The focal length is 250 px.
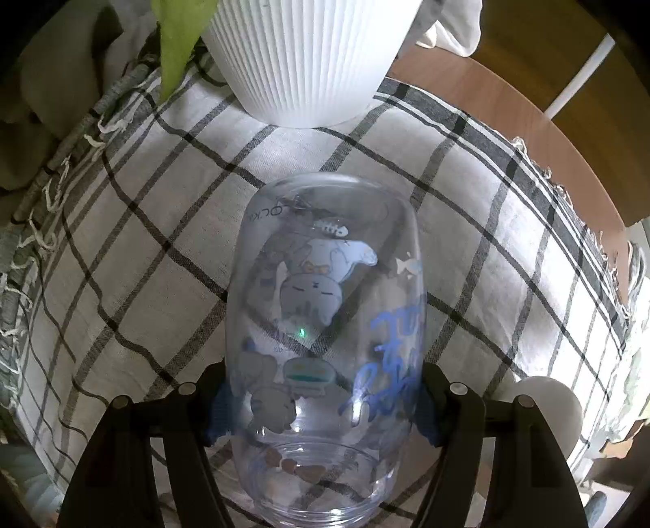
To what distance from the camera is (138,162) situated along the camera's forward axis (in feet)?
0.456

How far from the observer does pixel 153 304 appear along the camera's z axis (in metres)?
0.120

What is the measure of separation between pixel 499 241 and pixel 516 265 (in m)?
0.022

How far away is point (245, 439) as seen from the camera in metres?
0.069

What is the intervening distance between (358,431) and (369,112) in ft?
0.619

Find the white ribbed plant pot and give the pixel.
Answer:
(309,57)

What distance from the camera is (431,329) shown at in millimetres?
123

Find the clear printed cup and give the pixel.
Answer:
[325, 337]

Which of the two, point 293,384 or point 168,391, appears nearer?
point 293,384

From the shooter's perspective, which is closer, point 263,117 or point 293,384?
point 293,384

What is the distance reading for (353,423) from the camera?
6.7 cm

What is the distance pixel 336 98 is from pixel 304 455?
17.5cm

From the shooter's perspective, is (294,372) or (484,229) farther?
(484,229)

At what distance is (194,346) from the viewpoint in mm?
117

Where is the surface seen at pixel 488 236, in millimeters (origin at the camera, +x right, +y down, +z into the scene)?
(107, -25, 135)

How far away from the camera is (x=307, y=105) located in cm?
12.6

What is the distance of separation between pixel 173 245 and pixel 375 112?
0.538 feet

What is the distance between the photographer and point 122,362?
111 mm

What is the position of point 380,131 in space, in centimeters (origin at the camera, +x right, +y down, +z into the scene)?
(4.0, -9.9, 14.7)
